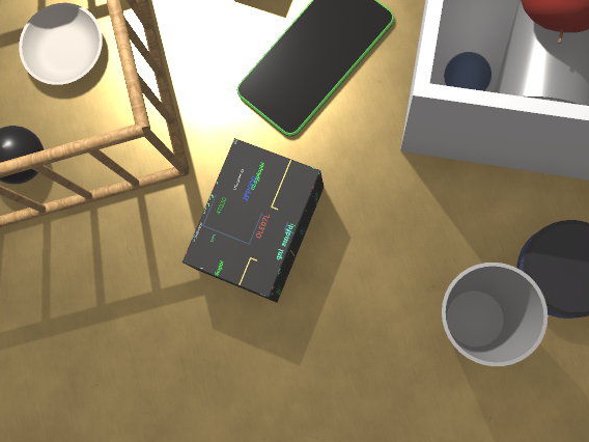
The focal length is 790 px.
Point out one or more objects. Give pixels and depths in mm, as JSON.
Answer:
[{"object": "bowl", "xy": [60, 44], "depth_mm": 799}, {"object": "ball", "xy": [468, 72], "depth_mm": 719}, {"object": "phone", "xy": [314, 55], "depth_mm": 771}]

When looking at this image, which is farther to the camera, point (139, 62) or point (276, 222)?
point (139, 62)

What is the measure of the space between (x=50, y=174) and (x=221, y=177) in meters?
0.14

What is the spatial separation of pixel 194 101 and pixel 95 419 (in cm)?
32.0

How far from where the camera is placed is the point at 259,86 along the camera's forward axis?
0.77 metres

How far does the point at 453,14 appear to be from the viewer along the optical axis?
77.3cm

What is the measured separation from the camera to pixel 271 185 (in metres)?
0.69

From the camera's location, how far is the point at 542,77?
0.67 m

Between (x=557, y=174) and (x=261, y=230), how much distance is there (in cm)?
28.2

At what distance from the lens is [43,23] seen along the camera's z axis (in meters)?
0.80

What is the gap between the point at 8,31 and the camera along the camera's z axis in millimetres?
810

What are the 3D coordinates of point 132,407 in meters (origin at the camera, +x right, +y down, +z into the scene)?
(-0.152, 0.174, 0.740)

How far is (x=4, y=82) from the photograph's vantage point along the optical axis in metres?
0.80

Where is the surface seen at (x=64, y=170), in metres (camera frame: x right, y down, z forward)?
(-0.228, -0.050, 0.782)

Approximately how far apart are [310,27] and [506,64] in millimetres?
193

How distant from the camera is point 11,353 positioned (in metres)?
0.76
